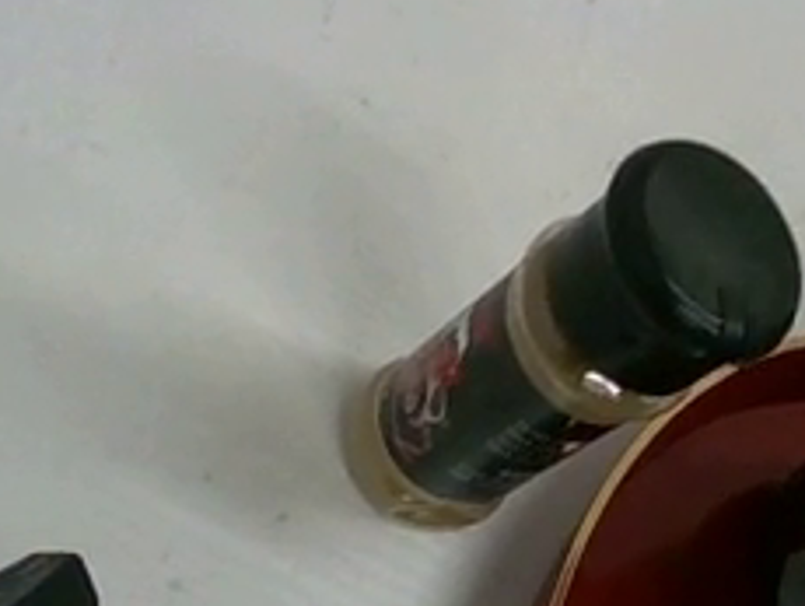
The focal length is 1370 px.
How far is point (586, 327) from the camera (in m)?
0.235
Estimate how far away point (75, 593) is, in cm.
14.7
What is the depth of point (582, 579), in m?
0.318
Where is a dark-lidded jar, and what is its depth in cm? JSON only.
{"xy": [659, 288], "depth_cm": 22.2}
